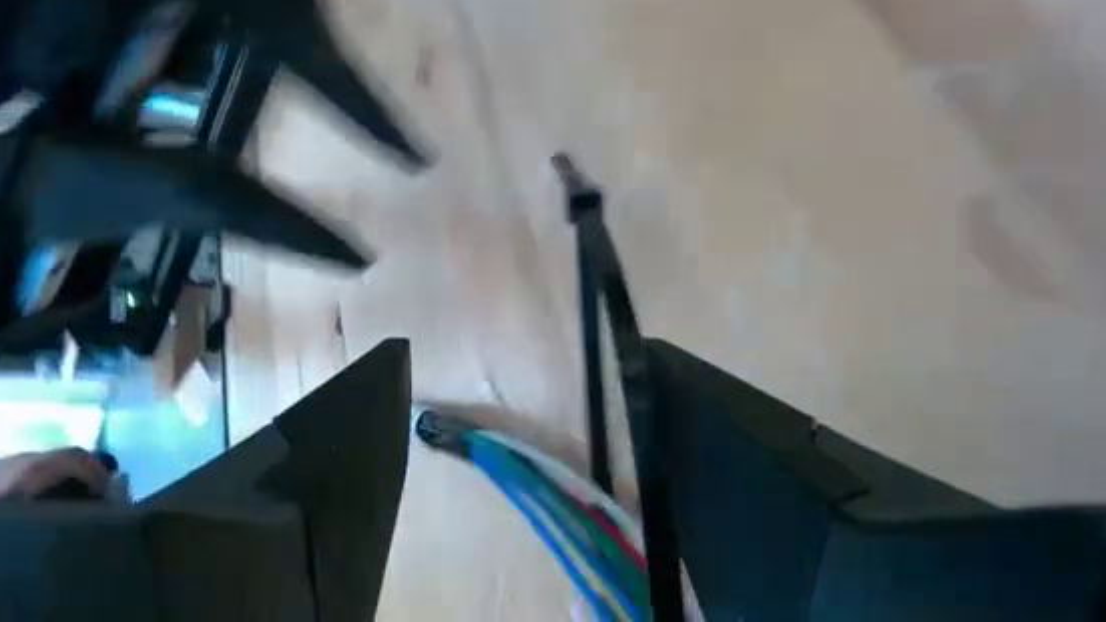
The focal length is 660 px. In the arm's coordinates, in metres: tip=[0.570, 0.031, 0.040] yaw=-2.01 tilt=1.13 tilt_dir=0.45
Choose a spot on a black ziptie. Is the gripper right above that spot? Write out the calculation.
Black ziptie: pixel (597, 352)
Spot straight below the gripper: (693, 379)
Gap right in the image ≈ -0.027 m
Gap up in the image ≈ 0.007 m
Image right, in the arm's axes = (cos(yaw), sin(yaw)) = (cos(-2.01), sin(-2.01)) = (-0.425, -0.905)
Image up, in the arm's axes = (-sin(yaw), cos(yaw)) = (0.905, -0.425)
Move = gap right × image right + gap up × image up = -0.027 × (-0.425, -0.905) + 0.007 × (0.905, -0.425) = (0.018, 0.021) m
Goal = tip + move = (0.570, 0.031) + (0.018, 0.021) = (0.588, 0.052) m
Distance to move = √(0.018² + 0.021²) = 0.028 m
Lined up (within 0.02 m)? 0.028 ≥ 0.02, so no
